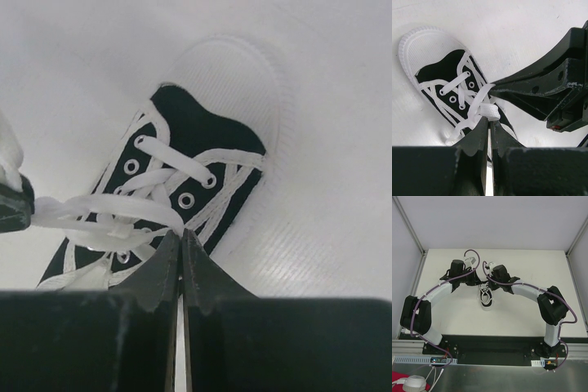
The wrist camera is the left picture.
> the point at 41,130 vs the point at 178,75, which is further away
The point at 41,130.
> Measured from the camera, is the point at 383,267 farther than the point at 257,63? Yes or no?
Yes.
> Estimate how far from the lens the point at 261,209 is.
215 millimeters.
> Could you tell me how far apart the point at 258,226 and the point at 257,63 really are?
101 millimeters.
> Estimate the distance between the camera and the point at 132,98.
224 millimeters.
